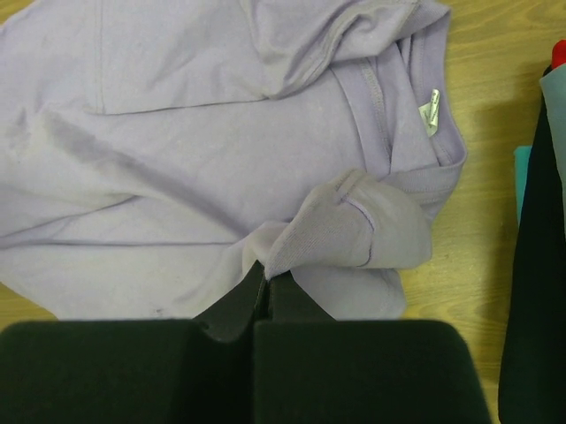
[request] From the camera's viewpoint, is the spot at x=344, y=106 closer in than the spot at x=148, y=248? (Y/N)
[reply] Y
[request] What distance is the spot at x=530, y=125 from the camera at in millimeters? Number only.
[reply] 249
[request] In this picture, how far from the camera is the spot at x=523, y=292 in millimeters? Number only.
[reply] 232
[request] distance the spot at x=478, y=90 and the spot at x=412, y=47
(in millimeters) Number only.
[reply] 59
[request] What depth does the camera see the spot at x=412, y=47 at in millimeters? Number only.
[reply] 260
